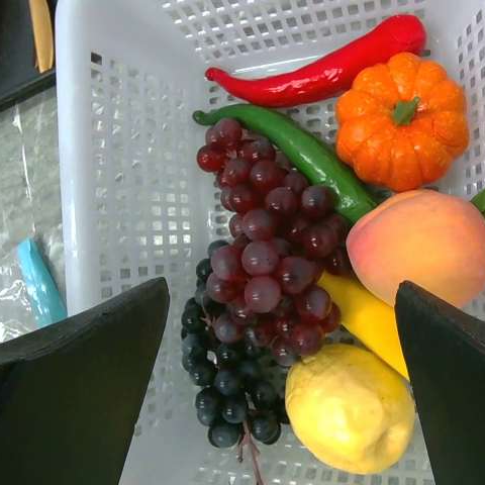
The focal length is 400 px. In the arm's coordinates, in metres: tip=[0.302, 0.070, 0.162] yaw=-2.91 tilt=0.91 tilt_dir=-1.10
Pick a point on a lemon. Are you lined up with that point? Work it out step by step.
Lemon: at (351, 409)
Going straight down, the gripper lands at: (335, 269)
Error right in the picture ≈ 0.014 m
Error up in the picture ≈ -0.074 m
Picture right, in the arm's axes = (cos(yaw), sin(yaw)) = (cos(-2.91), sin(-2.91)) = (-0.973, -0.230)
Picture up, in the arm's axes = (-sin(yaw), cos(yaw)) = (0.230, -0.973)
Move = error right × picture right + error up × picture up = 0.014 × (-0.973, -0.230) + (-0.074) × (0.230, -0.973) = (-0.031, 0.069) m
Target = tip + move = (0.302, 0.070) + (-0.031, 0.069) = (0.271, 0.139) m
Length of the move = √((-0.031)² + 0.069²) = 0.076 m
Lined up (within 0.02 m)? 0.076 ≥ 0.02, so no
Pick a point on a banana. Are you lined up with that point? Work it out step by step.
Banana: at (371, 318)
Going straight down, the gripper lands at: (335, 269)
Error right in the picture ≈ 0.022 m
Error up in the picture ≈ -0.030 m
Picture right, in the arm's axes = (cos(yaw), sin(yaw)) = (cos(-2.91), sin(-2.91)) = (-0.973, -0.230)
Picture up, in the arm's axes = (-sin(yaw), cos(yaw)) = (0.230, -0.973)
Move = error right × picture right + error up × picture up = 0.022 × (-0.973, -0.230) + (-0.030) × (0.230, -0.973) = (-0.028, 0.024) m
Target = tip + move = (0.302, 0.070) + (-0.028, 0.024) = (0.274, 0.094) m
Length of the move = √((-0.028)² + 0.024²) = 0.037 m
Lined up (within 0.02 m)? 0.037 ≥ 0.02, so no
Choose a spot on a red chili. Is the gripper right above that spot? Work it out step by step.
Red chili: at (325, 66)
Going straight down, the gripper lands at: (335, 269)
Error right in the picture ≈ -0.008 m
Error up in the picture ≈ 0.133 m
Picture right, in the arm's axes = (cos(yaw), sin(yaw)) = (cos(-2.91), sin(-2.91)) = (-0.973, -0.230)
Picture up, in the arm's axes = (-sin(yaw), cos(yaw)) = (0.230, -0.973)
Move = error right × picture right + error up × picture up = -0.008 × (-0.973, -0.230) + 0.133 × (0.230, -0.973) = (0.038, -0.128) m
Target = tip + move = (0.302, 0.070) + (0.038, -0.128) = (0.340, -0.058) m
Length of the move = √(0.038² + (-0.128)²) = 0.134 m
Lined up (within 0.02 m)? 0.134 ≥ 0.02, so no
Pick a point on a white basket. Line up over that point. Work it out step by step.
White basket: at (114, 152)
Going straight down, the gripper lands at: (335, 269)
Error right in the picture ≈ -0.135 m
Error up in the picture ≈ 0.076 m
Picture right, in the arm's axes = (cos(yaw), sin(yaw)) = (cos(-2.91), sin(-2.91)) = (-0.973, -0.230)
Picture up, in the arm's axes = (-sin(yaw), cos(yaw)) = (0.230, -0.973)
Move = error right × picture right + error up × picture up = -0.135 × (-0.973, -0.230) + 0.076 × (0.230, -0.973) = (0.149, -0.043) m
Target = tip + move = (0.302, 0.070) + (0.149, -0.043) = (0.451, 0.027) m
Length of the move = √(0.149² + (-0.043)²) = 0.155 m
Already lined up (within 0.02 m)? 0.155 ≥ 0.02, so no
